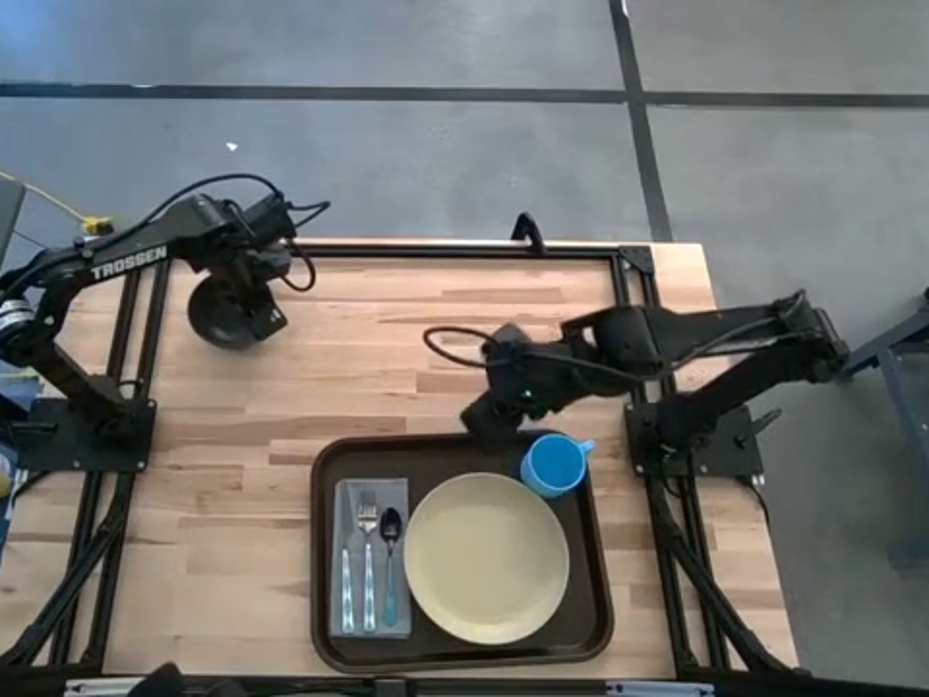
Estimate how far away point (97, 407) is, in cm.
89.2
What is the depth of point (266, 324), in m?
0.90
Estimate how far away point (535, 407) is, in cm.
70.9
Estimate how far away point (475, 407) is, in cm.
70.0
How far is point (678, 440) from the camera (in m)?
0.91
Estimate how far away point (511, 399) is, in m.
0.73
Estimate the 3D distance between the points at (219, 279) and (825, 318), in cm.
74.8
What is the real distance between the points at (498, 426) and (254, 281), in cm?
42.6
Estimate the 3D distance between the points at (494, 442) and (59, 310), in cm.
50.9
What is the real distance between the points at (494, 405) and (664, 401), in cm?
36.2
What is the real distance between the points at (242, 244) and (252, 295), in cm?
13.5
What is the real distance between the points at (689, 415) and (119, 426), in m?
0.84
